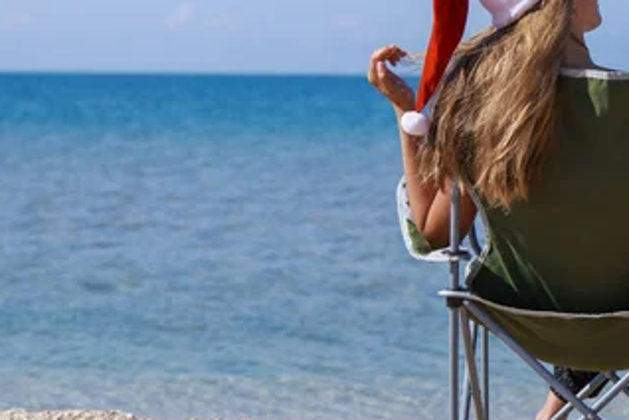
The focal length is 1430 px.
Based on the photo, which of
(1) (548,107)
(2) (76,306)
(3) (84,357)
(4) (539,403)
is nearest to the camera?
(1) (548,107)

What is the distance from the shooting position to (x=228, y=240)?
11298 mm

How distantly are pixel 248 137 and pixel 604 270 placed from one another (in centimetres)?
2731

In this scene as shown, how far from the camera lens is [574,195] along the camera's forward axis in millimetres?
3035

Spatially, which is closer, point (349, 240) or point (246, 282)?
point (246, 282)

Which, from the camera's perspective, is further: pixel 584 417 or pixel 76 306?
pixel 76 306

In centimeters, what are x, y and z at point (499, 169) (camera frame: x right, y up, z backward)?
(39, 8, -299)

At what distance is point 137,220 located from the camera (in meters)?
12.9

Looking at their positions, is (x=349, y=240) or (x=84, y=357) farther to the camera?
(x=349, y=240)

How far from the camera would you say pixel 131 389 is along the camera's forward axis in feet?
20.3

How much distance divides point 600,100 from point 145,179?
15.5m

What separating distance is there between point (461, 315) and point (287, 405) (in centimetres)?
269

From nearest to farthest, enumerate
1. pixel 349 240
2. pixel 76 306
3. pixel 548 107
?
pixel 548 107 → pixel 76 306 → pixel 349 240

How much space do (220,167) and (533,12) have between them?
697 inches

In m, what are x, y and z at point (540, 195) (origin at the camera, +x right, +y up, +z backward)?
(0.49, 0.03, -3.05)

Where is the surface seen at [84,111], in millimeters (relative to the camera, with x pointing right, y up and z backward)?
(-7351, 3144, -46341)

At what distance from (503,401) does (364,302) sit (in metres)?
2.41

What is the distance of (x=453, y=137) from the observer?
3070 millimetres

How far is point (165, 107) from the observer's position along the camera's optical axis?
5074 cm

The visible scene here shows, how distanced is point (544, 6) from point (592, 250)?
54 centimetres

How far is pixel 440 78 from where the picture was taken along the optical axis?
123 inches

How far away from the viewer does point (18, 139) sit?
1136 inches

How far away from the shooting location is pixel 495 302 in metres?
3.26
